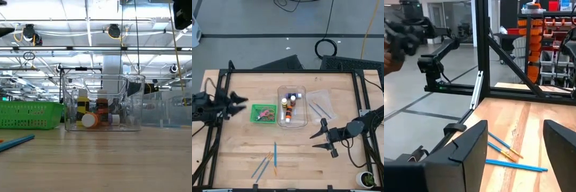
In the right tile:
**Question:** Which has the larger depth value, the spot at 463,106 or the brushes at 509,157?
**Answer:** the spot at 463,106

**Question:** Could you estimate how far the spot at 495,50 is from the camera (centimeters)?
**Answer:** 62.1 cm

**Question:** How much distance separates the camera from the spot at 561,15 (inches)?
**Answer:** 74.2 in

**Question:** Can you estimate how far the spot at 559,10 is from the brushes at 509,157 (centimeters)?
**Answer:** 212.7 cm

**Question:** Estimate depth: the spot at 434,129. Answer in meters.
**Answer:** 1.989 m

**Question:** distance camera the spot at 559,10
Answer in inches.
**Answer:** 76.5 in

